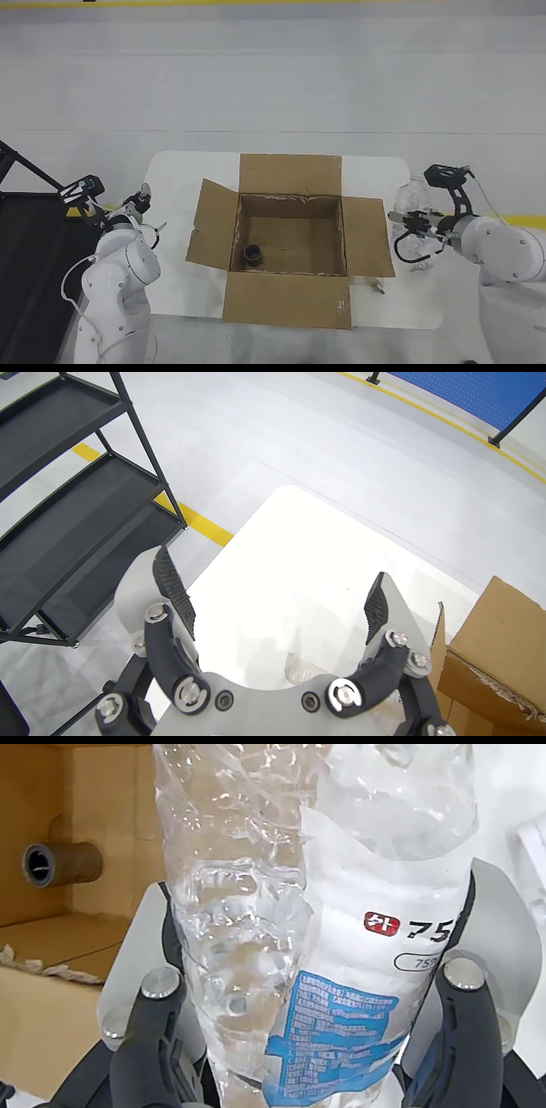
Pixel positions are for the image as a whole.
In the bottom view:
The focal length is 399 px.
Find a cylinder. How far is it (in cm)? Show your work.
Pixel: (61, 861)
Edge pixels: (61, 842), (63, 885)
Size in pixels = √((63 - 61)² + (885 - 842)²) = 43 px
Real size ≈ 4.9 cm
Distance = focal length · real size / size in pixels = 399 · 4.9 / 43 = 45.5 cm
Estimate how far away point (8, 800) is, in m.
0.414
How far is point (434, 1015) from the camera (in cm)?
8.3
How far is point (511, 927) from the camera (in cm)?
9.4
